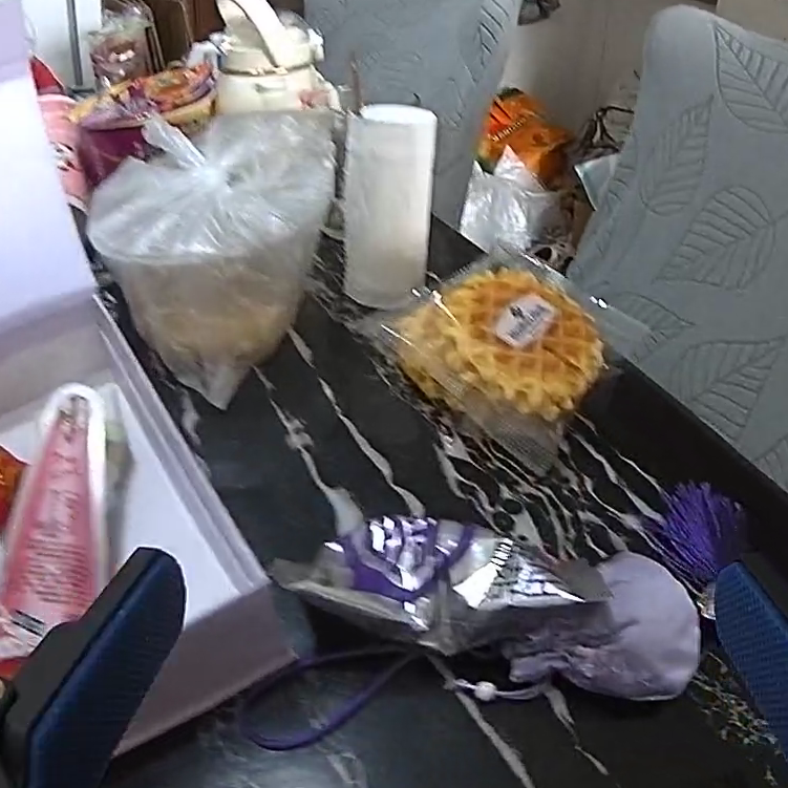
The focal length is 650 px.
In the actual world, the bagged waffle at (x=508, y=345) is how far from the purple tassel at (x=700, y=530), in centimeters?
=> 13.3 centimeters
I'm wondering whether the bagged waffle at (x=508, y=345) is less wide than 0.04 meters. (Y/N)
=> N
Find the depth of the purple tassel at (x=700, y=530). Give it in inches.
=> 11.4 inches
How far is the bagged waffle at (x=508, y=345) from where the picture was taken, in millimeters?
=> 322 millimeters
